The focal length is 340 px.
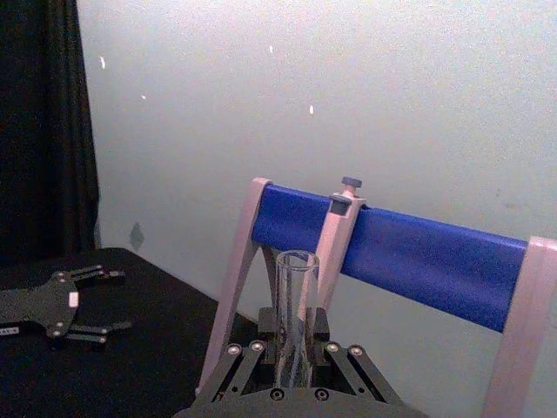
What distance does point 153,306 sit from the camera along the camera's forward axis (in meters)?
0.621

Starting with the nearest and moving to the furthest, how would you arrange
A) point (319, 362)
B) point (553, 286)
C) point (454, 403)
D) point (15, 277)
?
point (319, 362) → point (553, 286) → point (454, 403) → point (15, 277)

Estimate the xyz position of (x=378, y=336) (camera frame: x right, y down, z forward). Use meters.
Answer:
(0.135, 0.170, 0.454)

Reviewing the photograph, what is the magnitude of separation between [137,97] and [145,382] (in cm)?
58.0

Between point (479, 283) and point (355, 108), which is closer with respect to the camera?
point (479, 283)

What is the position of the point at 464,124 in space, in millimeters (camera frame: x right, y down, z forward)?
(197, -88, 356)

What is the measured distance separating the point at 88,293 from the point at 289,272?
645 millimetres

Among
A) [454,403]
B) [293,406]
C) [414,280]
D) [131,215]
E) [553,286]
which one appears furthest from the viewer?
[131,215]

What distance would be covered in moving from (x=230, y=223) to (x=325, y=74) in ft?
0.991

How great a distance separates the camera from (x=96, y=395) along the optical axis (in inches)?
16.17

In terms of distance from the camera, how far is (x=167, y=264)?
0.771 m

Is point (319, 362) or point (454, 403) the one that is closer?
point (319, 362)

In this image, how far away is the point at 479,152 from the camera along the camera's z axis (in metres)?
0.351

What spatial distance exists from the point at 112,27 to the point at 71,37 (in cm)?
16.2

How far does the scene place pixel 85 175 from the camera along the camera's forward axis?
0.909 meters

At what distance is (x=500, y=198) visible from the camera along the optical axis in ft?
1.128

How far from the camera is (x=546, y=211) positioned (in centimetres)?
32.1

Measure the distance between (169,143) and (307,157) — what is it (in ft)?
1.123

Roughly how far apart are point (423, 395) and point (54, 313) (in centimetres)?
43.8

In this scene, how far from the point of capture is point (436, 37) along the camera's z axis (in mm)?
361

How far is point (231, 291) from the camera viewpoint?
40.6 centimetres

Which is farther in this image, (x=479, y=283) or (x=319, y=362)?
(x=479, y=283)

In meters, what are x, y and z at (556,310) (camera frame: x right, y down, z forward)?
(0.270, 0.098, 0.327)
